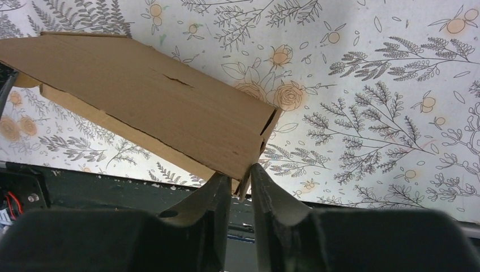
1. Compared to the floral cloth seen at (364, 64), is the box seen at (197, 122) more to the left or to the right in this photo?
Left
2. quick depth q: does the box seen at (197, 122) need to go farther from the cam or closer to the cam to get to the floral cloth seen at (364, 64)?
Farther
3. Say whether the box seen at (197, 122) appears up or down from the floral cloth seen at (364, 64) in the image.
Down
